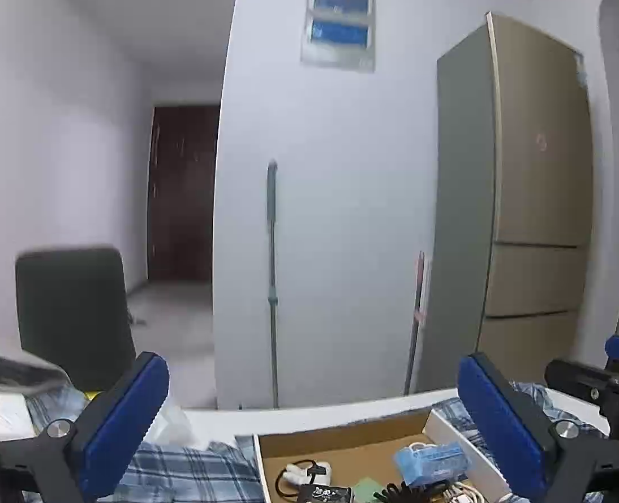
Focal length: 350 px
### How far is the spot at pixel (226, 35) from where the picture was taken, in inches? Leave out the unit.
99.6

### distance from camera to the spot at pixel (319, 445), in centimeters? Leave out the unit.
37.8

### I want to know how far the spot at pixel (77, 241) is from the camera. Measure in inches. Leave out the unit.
88.1

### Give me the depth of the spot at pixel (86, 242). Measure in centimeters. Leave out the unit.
240.0

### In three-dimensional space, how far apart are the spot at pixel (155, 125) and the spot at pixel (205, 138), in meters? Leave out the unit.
0.678

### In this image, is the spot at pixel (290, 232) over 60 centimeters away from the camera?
yes

